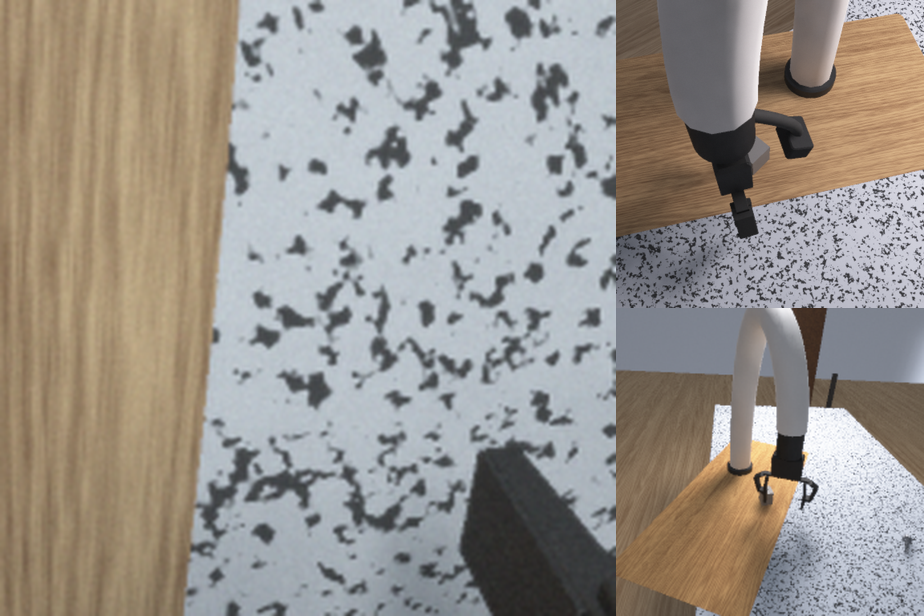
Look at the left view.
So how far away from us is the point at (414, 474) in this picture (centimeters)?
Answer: approximately 18.0 centimeters
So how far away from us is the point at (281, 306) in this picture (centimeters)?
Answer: approximately 16.0 centimeters
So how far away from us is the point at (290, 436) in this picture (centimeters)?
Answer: approximately 17.1 centimeters
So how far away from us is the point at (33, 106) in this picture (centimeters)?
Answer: approximately 13.8 centimeters
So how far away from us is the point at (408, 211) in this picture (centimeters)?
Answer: approximately 15.8 centimeters
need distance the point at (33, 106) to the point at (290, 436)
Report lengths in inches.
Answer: approximately 3.1 inches
